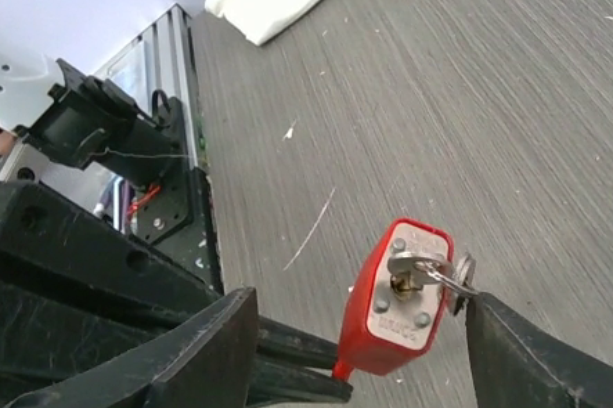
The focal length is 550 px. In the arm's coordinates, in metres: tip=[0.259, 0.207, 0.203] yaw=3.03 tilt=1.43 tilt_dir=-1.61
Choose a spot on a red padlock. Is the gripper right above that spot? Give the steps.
Red padlock: at (390, 329)
Spot straight below the gripper: (361, 300)
Offset right in the image ≈ 0.016 m
Offset up in the image ≈ -0.016 m
Image right, in the arm's axes = (cos(yaw), sin(yaw)) = (cos(3.03), sin(3.03)) = (-0.994, 0.111)
Image up, in the arm's axes = (-sin(yaw), cos(yaw)) = (-0.111, -0.994)
Move = offset right * image right + offset up * image up = 0.016 * (-0.994, 0.111) + (-0.016) * (-0.111, -0.994) = (-0.014, 0.018) m
New position = tip + move = (0.259, 0.207) + (-0.014, 0.018) = (0.245, 0.225) m
Length of the move = sqrt((-0.014)^2 + 0.018^2) = 0.023 m
Lined up (within 0.02 m)? 0.023 >= 0.02, so no
